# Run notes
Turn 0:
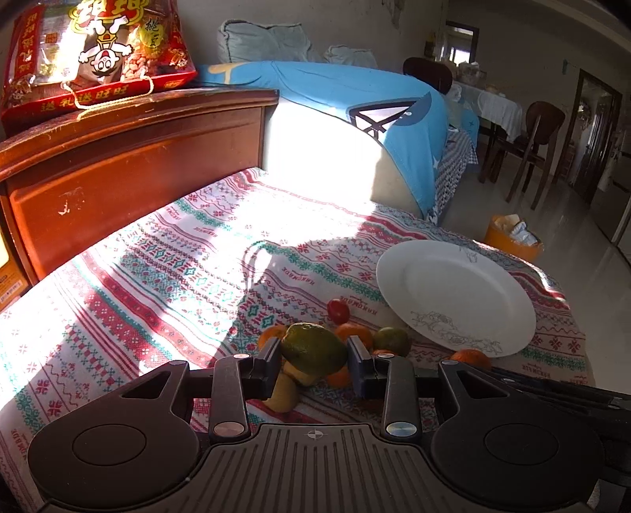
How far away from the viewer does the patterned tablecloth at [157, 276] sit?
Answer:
Approx. 0.277 m.
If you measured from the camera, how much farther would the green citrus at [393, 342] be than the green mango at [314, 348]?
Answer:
Approx. 0.090 m.
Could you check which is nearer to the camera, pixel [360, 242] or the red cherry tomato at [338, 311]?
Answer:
The red cherry tomato at [338, 311].
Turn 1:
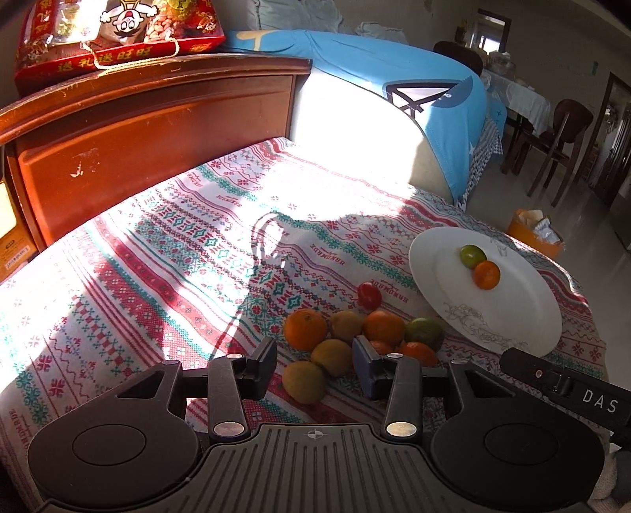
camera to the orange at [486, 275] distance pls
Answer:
Approx. 0.274 m.
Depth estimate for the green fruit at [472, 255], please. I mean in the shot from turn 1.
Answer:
Approx. 0.296 m.
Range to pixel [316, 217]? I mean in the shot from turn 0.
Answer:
Approx. 0.419 m.
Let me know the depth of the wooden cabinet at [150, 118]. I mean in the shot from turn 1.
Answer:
Approx. 0.265 m.
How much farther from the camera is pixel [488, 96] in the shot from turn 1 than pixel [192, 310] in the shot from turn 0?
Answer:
1.146 m.
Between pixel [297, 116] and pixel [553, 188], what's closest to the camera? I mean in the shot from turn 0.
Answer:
Pixel [297, 116].
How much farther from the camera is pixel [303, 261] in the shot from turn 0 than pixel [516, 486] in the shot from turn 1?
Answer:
0.303 m.
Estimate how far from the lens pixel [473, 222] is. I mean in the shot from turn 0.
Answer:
Approx. 1.377 m.
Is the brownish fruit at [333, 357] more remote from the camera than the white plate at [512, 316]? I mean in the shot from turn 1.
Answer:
No.
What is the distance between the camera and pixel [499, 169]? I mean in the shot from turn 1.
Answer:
Approx. 1.924 m.
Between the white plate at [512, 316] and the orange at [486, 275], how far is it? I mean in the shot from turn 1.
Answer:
Approx. 0.054 m.
